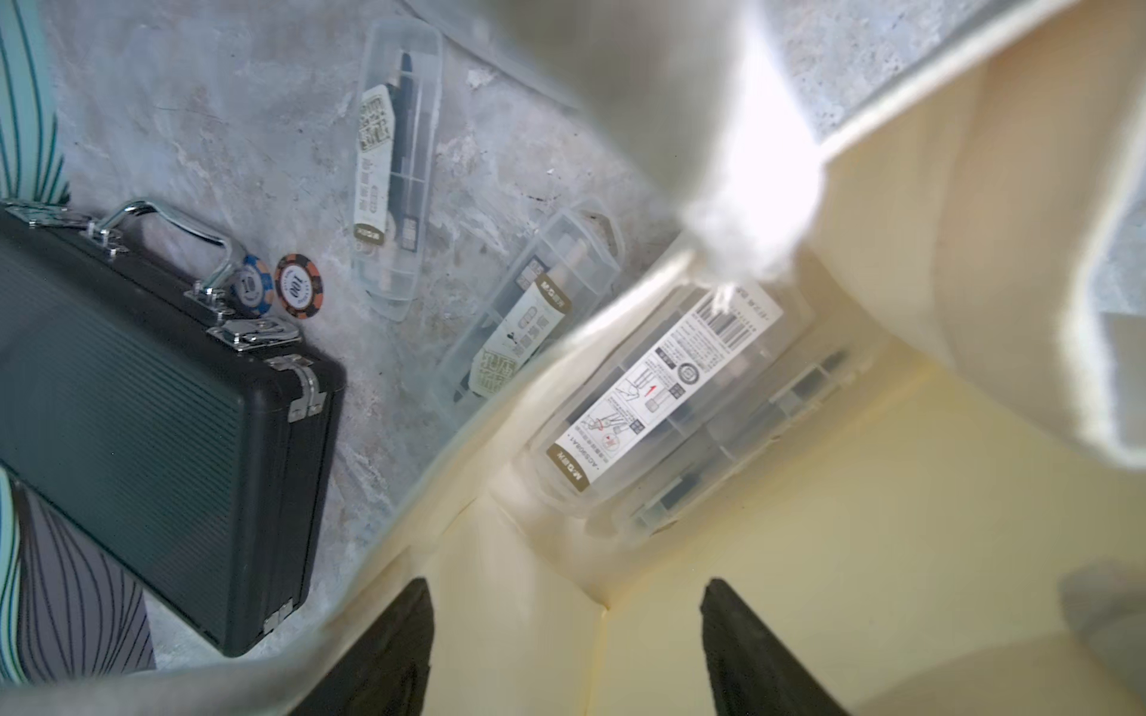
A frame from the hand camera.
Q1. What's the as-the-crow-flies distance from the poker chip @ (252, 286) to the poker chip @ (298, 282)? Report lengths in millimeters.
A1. I get 44 millimeters.

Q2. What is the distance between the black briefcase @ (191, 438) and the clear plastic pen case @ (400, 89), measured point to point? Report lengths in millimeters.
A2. Roughly 230 millimeters in a straight line.

